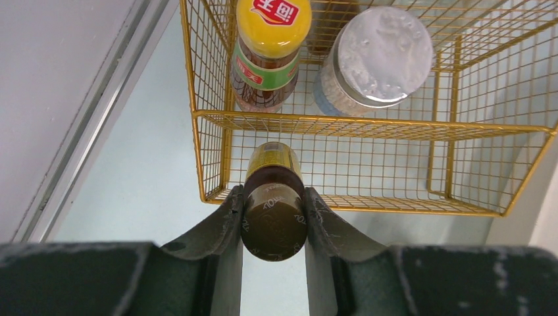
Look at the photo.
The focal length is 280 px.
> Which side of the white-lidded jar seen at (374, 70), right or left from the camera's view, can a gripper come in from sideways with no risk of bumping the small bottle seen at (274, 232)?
right
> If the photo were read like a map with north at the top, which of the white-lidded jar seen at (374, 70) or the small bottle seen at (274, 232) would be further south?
the small bottle
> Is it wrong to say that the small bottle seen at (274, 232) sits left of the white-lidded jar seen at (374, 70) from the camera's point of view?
no
